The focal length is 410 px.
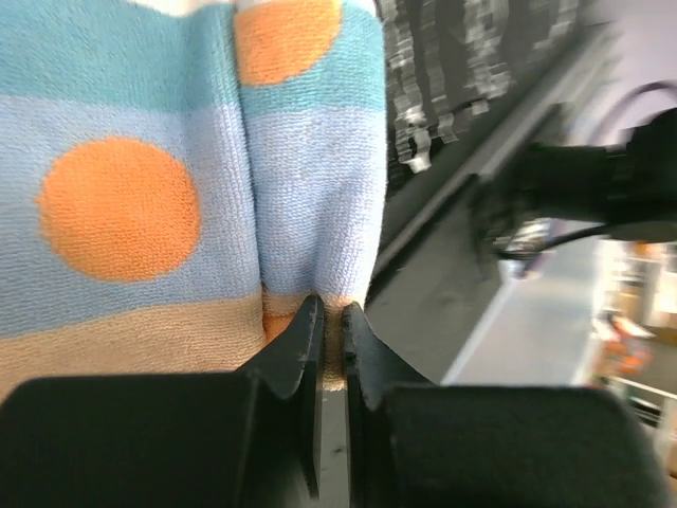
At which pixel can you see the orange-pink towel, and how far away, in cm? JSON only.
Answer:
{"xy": [127, 212], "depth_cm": 12.7}

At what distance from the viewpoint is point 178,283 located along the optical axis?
5.47 inches

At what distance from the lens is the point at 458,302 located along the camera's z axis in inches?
12.69

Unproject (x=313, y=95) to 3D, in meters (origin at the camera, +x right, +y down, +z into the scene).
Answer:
(-0.008, -0.050, 0.127)

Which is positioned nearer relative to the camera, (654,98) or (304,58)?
(304,58)

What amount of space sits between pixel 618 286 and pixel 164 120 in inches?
38.59

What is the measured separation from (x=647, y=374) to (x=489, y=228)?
276.6cm

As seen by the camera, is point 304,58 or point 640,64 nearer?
point 304,58

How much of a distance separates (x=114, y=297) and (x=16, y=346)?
1.09 inches

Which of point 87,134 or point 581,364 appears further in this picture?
point 581,364

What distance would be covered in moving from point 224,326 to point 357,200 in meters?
0.064

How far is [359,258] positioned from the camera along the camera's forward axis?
136mm

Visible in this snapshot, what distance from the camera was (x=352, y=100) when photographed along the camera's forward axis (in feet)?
0.424

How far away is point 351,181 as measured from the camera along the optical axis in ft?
0.438

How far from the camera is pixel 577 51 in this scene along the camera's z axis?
43.8cm

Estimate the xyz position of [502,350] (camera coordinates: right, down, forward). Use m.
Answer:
(0.166, 0.095, 0.418)

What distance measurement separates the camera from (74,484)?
29mm

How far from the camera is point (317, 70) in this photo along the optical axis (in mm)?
126
